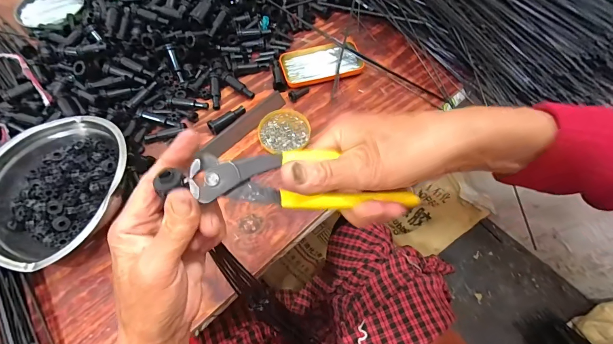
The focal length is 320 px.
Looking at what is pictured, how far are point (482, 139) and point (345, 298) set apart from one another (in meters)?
0.47

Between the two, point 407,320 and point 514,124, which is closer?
point 514,124

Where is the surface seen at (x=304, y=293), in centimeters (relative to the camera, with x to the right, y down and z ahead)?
(-0.5, 29.6, 76.9)

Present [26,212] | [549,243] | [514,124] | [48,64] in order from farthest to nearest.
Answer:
[549,243] > [48,64] > [26,212] > [514,124]

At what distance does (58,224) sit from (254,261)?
0.891ft

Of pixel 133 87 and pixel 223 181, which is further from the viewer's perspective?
pixel 133 87

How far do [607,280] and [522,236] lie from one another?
24.6cm

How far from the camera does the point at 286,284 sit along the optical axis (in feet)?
3.57

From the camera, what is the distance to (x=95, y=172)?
45.1 cm

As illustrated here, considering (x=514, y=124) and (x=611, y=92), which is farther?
(x=611, y=92)

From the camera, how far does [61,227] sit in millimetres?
430

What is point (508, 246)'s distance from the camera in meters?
1.17

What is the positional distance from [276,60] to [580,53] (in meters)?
0.50

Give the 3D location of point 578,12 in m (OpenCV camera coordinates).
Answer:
(0.432, -0.254, 0.503)

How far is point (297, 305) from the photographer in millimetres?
774

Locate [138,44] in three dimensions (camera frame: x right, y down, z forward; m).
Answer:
(-0.289, -0.220, 0.544)

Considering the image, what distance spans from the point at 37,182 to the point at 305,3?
0.56 meters

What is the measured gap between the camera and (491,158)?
0.725 ft

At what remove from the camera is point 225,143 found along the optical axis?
0.51 metres

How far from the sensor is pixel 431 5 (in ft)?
1.84

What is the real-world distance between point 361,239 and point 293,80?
13.36 inches

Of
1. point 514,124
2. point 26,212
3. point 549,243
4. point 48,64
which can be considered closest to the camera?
point 514,124

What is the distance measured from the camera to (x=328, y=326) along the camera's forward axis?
0.64 m
